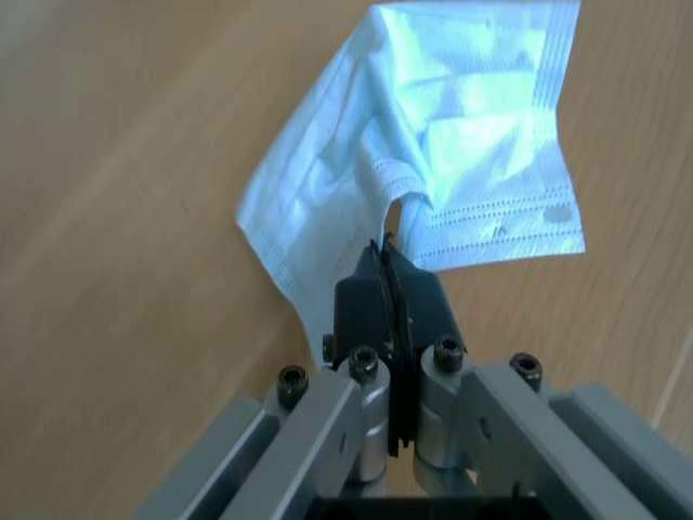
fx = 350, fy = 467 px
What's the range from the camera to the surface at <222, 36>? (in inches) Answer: 9.4 in.
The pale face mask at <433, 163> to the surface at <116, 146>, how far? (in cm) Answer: 19.3 cm.
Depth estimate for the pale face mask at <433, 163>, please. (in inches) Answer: 6.7 in.
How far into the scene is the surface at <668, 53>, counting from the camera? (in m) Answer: 0.193 m.
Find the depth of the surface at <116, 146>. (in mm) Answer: 217 mm.
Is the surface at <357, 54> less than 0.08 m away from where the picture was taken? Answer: No.
